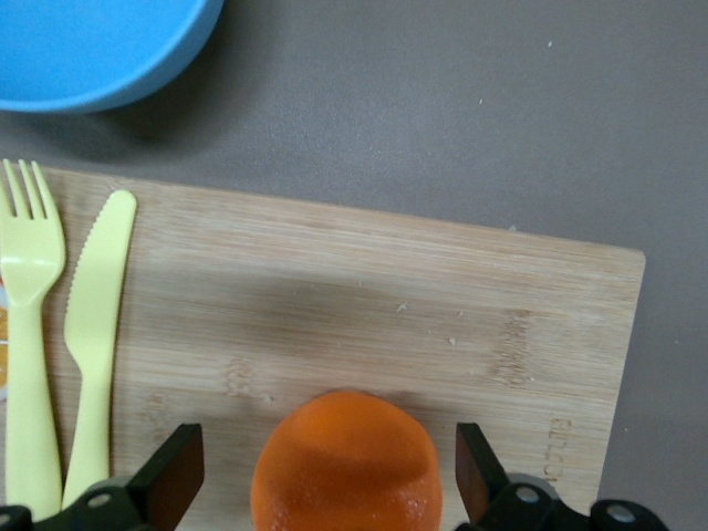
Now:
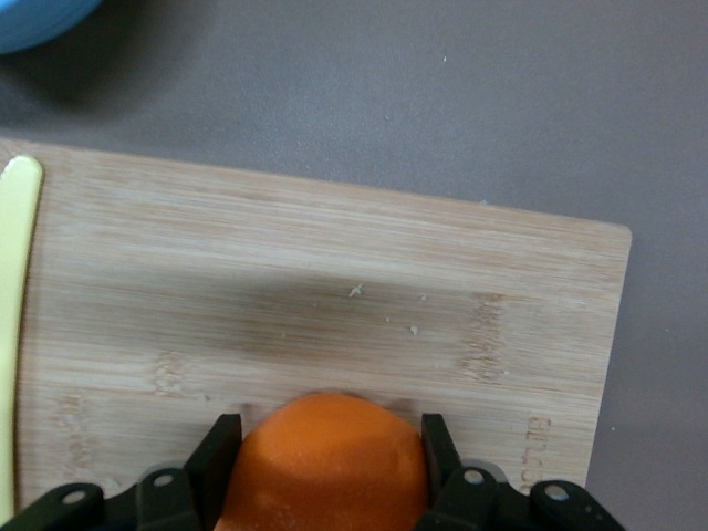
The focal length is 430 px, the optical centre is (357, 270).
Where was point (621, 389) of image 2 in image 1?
[633, 395]
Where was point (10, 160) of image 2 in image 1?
[111, 194]
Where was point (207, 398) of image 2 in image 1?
[272, 399]
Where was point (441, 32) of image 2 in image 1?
[478, 77]
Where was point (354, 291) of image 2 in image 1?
[401, 307]
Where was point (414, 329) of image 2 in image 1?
[452, 340]
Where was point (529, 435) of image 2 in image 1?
[551, 434]
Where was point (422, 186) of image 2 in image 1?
[459, 213]
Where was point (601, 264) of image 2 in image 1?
[618, 285]
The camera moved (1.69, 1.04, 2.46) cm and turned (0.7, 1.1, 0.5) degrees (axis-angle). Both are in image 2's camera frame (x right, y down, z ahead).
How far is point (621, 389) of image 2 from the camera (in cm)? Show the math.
Same point in image 1: (633, 395)
Lens distortion: small
Corrected for the turn = (633, 395) rotated by (-0.7, -1.1, -0.5) degrees = (624, 397)
Shift in y = 397 - 389 = 8 px, too small to triangulate
Depth ≈ 19.5 cm
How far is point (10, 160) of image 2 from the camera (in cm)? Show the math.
Same point in image 1: (111, 194)
Lens distortion: small
Corrected for the turn = (111, 194) rotated by (-0.7, -1.1, -0.5) degrees = (100, 201)
Shift in x = 100 - 10 = 90 px
Pixels from centre = 100 - 357 = -257 px
Depth = (focal length · move right - pixels from centre · move ahead) / shift = (430 · 1.69 - (-257) · 2.46) / 90 = (726.7 - (-632.22)) / 90 = 1358.92 / 90 = 15.1 cm
